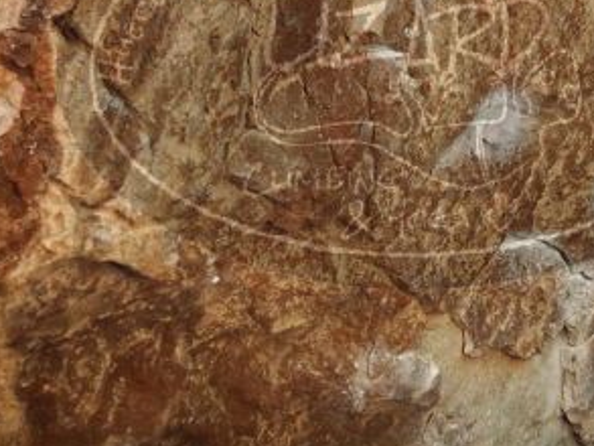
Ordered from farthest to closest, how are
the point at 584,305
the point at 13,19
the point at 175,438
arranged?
the point at 584,305
the point at 175,438
the point at 13,19

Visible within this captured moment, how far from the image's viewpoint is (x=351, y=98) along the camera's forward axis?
3549 millimetres

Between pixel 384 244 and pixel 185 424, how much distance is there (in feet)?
2.45

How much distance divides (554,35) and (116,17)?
132 cm

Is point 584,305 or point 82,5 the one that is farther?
point 584,305

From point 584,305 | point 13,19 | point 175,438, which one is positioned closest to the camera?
point 13,19

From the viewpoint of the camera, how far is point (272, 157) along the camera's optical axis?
3.48 metres

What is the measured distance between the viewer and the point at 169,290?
135 inches

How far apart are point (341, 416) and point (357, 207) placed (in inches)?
24.8

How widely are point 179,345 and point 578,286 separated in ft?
4.79

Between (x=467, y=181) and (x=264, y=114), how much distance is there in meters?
0.72

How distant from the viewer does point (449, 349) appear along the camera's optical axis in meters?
4.04

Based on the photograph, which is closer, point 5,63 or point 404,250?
point 5,63

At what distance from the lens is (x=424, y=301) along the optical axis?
3.93m

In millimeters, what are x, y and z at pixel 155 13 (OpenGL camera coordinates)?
(-322, 479, -3134)

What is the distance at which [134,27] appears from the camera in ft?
10.2

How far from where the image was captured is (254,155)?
3444 millimetres

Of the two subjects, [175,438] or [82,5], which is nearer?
[82,5]

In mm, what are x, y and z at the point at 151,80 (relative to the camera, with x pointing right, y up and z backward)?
(-337, 332, -3185)

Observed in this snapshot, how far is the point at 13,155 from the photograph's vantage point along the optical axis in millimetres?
3062

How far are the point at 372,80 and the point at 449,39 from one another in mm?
249

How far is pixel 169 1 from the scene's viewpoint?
315 cm

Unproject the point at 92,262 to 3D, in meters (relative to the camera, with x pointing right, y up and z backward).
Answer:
(-0.49, -0.10, -3.26)
